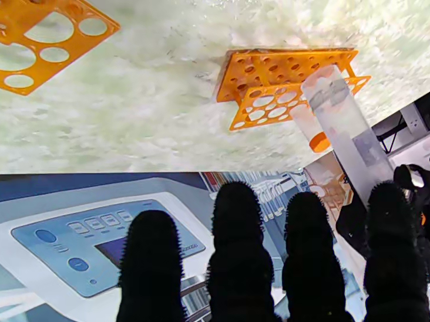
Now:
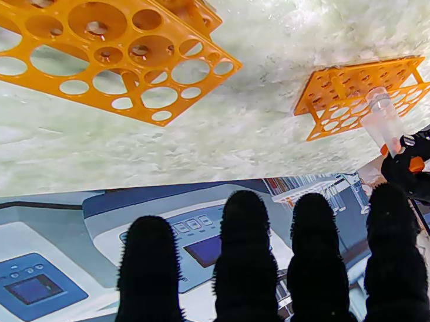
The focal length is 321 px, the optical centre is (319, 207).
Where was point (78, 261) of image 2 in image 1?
out of view
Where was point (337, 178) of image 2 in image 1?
[283, 176]
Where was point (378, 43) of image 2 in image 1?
[305, 28]
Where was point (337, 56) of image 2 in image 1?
[259, 37]
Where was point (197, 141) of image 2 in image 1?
[98, 122]
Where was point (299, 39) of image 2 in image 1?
[209, 12]
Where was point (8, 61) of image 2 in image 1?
out of view
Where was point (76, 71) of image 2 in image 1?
out of view
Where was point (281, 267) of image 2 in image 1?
hidden
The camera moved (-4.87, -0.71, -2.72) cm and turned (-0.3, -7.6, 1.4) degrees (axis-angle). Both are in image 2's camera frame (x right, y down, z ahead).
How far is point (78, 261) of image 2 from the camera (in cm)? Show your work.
Match in image 1: out of view, so can't triangulate
Estimated depth ≈ 52.7 cm
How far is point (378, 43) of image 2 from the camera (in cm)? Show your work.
Match in image 1: (305, 28)
Lens distortion: small
With the camera's turn undone = (305, 28) rotated by (0.3, 7.6, -1.4) degrees = (343, 25)
Parallax in x = 343 - 378 = -35 px
Pixels from centre = 343 - 319 = 24 px
Depth = (focal length × move right - pixels from centre × move ahead) / parallax = (321 × (-4.87) - 24 × (-2.72)) / (-35) = (-1563.27 - (-65.28)) / (-35) = -1497.99 / (-35) = 42.8 cm
